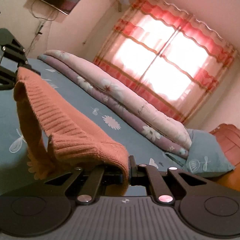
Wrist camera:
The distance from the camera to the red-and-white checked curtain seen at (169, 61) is 2.2m.
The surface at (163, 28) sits 2.1m from the camera.
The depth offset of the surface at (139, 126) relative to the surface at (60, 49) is -0.9m.
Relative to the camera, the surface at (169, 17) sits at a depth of 2.0m.
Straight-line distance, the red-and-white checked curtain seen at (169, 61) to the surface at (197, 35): 0.8m.
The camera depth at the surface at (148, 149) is 0.9m.
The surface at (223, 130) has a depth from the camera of 1.3m.
